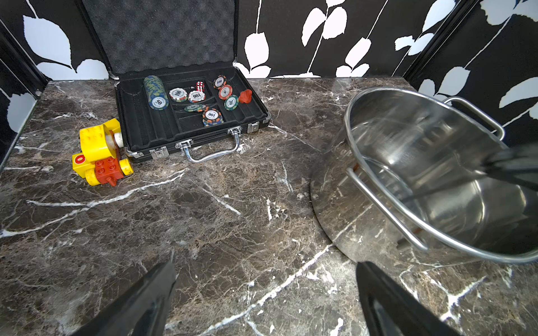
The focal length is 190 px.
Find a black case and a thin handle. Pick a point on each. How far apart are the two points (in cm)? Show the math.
Black case: pixel (176, 36), depth ≈ 42.0 cm
Thin handle: pixel (410, 236), depth ≈ 19.1 cm
Gap in the image plane ≈ 47.8 cm
Depth gap = 42.0 − 19.1 = 22.9 cm
Total distance = √(gap in the image plane² + depth gap²) = √(47.8² + 22.9²) = 53.0 cm
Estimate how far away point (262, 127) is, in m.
0.448
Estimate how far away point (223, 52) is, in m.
0.496
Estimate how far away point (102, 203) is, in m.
0.306
